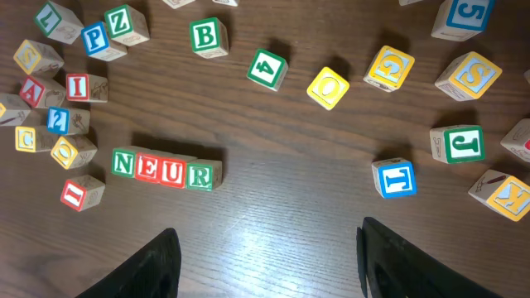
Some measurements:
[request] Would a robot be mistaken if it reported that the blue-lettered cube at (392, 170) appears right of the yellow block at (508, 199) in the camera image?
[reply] Yes
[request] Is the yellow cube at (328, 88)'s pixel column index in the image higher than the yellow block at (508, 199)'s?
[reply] No
